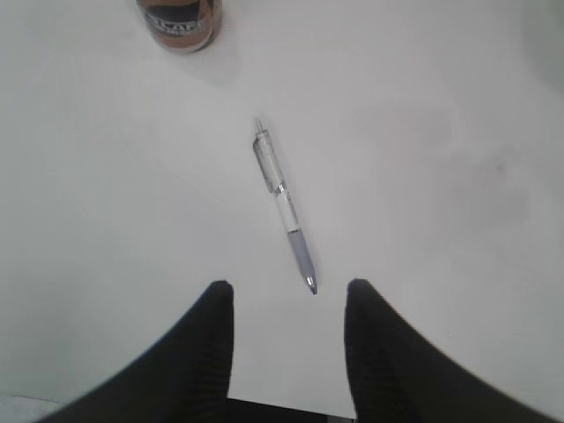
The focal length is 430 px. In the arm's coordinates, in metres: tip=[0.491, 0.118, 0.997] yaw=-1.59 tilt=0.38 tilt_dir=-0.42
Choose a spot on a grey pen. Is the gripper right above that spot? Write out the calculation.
Grey pen: at (263, 147)
Where the gripper would land: (241, 231)
Offset right in the picture ≈ 0.016 m
Offset up in the picture ≈ 0.067 m
Picture right, in the arm's axes = (cos(yaw), sin(yaw)) = (cos(-1.59), sin(-1.59)) = (-0.019, -1.000)
Picture up, in the arm's axes = (-sin(yaw), cos(yaw)) = (1.000, -0.019)
Move = offset right * picture right + offset up * picture up = 0.016 * (-0.019, -1.000) + 0.067 * (1.000, -0.019) = (0.067, -0.017) m
Goal = tip + move = (0.491, 0.118) + (0.067, -0.017) = (0.558, 0.101) m
Distance to move = sqrt(0.067^2 + (-0.017)^2) = 0.069 m
Lined up (within 0.02 m)? 0.069 >= 0.02, so no
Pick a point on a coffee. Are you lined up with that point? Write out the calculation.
Coffee: at (185, 25)
Where the gripper would land: (241, 231)
Offset right in the picture ≈ -0.042 m
Offset up in the picture ≈ 0.139 m
Picture right, in the arm's axes = (cos(yaw), sin(yaw)) = (cos(-1.59), sin(-1.59)) = (-0.019, -1.000)
Picture up, in the arm's axes = (-sin(yaw), cos(yaw)) = (1.000, -0.019)
Move = offset right * picture right + offset up * picture up = -0.042 * (-0.019, -1.000) + 0.139 * (1.000, -0.019) = (0.140, 0.039) m
Goal = tip + move = (0.491, 0.118) + (0.140, 0.039) = (0.631, 0.157) m
Distance to move = sqrt(0.140^2 + 0.039^2) = 0.145 m
Lined up (within 0.02 m)? 0.145 >= 0.02, so no
